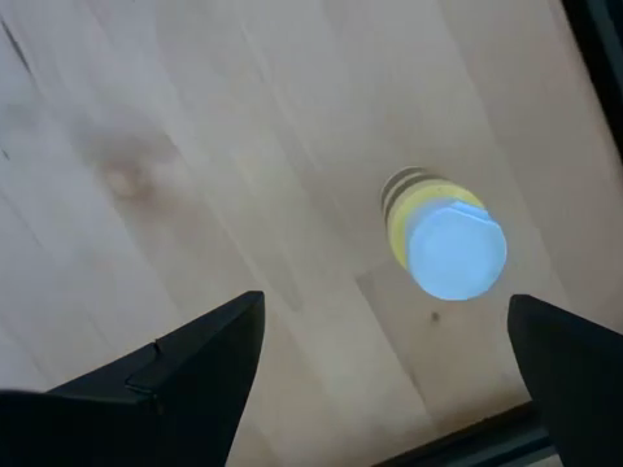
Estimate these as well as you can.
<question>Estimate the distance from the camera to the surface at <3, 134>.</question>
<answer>22.4 cm</answer>
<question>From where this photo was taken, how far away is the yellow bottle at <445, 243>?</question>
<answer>11.1 cm</answer>
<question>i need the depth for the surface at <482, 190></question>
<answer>20.2 cm</answer>
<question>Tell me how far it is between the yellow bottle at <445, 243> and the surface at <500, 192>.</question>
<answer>11.0 cm</answer>
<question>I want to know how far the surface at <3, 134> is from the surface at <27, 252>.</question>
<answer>6.2 cm</answer>
